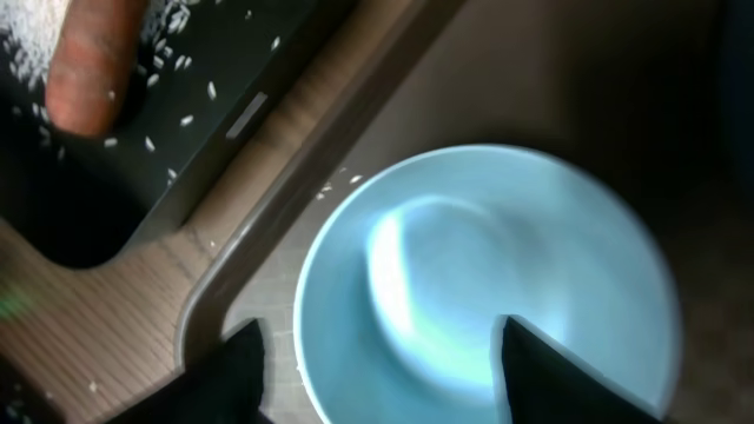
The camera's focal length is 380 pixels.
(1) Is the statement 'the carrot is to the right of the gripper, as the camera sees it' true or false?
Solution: false
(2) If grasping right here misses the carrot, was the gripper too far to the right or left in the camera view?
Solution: right
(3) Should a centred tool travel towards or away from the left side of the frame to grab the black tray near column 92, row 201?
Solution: towards
